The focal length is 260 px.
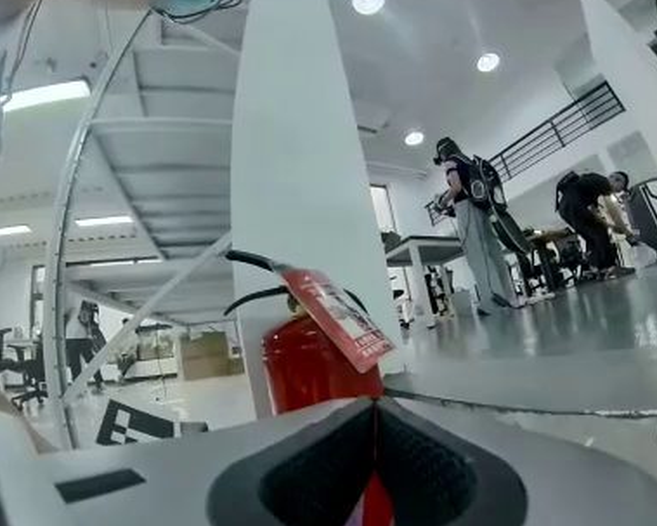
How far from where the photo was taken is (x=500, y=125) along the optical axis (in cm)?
509.5

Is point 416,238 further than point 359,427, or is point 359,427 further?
point 416,238

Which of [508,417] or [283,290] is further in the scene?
[283,290]

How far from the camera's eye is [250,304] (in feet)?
1.193

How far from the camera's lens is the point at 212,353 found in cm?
205.0

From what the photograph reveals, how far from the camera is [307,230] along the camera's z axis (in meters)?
0.428

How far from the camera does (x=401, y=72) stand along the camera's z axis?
15.469 feet

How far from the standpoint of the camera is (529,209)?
472.1 cm

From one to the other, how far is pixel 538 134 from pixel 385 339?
22.109ft

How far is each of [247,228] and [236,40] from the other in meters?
1.432

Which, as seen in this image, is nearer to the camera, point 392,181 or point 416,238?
point 416,238

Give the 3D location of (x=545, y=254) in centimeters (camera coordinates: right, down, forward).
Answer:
(292.9, -13.6, 281.3)

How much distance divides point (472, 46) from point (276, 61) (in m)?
5.981

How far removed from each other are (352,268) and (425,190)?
788.5 centimetres

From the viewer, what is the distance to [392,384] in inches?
13.38

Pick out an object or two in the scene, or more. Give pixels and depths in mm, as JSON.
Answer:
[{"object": "extinguisher", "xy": [299, 351], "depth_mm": 244}]

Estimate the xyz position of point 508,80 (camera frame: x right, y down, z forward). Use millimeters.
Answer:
(3994, -4367, 4471)

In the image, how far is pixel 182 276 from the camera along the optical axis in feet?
1.866
